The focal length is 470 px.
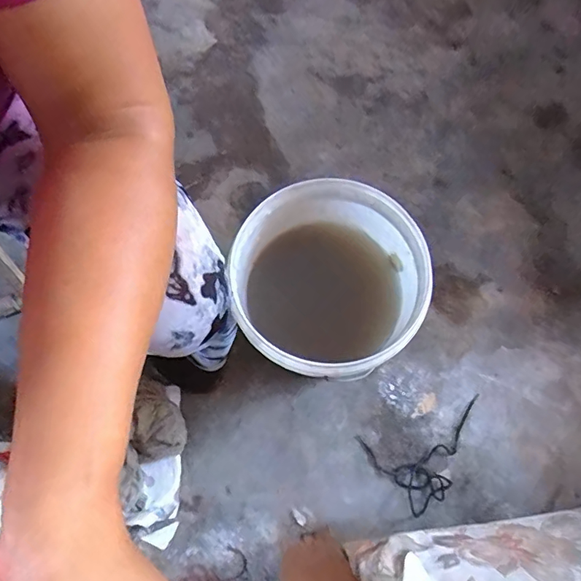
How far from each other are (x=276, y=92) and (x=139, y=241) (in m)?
0.765

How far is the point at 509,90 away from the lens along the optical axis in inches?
40.59

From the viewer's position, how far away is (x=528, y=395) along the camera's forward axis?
0.778 meters

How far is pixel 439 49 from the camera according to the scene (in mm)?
989

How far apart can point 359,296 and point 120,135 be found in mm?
600

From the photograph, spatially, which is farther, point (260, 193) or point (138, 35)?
point (260, 193)

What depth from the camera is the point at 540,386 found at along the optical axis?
30.82 inches

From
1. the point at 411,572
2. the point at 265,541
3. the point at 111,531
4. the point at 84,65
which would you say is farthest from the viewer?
the point at 265,541

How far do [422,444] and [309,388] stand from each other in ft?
0.669

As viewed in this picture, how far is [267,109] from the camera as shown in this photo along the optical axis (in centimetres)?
92.5

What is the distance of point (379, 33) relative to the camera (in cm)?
97.8

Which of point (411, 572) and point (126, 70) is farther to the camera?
point (411, 572)

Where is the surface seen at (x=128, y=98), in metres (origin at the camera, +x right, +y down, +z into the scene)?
(-0.096, -0.115, 0.278)

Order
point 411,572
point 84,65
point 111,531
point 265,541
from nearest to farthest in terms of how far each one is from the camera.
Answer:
point 111,531, point 84,65, point 411,572, point 265,541

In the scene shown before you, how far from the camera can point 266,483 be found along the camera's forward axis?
74.2cm

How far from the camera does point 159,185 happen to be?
290mm

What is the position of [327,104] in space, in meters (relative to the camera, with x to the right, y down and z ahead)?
(0.074, -0.373, 0.937)

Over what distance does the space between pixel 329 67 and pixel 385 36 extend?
0.448ft

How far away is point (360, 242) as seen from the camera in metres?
0.789

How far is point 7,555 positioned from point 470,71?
1.082 m

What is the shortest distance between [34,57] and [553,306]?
2.739 feet

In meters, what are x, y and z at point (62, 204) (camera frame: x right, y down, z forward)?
(-0.128, -0.049, 0.262)
